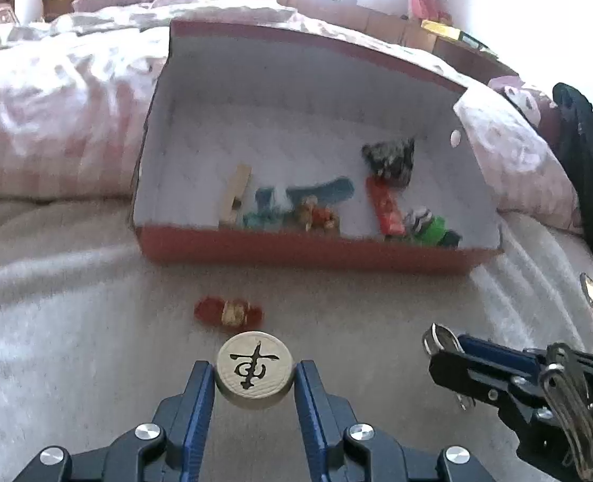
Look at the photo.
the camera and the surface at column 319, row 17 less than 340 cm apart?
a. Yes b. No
a. Yes
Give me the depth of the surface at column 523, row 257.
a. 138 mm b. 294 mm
b. 294 mm
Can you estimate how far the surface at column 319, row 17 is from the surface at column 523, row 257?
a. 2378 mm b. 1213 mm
a. 2378 mm
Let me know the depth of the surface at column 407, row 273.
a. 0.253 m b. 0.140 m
a. 0.253 m
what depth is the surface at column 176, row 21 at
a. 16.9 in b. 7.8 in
b. 7.8 in
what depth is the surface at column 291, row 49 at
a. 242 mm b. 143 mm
a. 242 mm
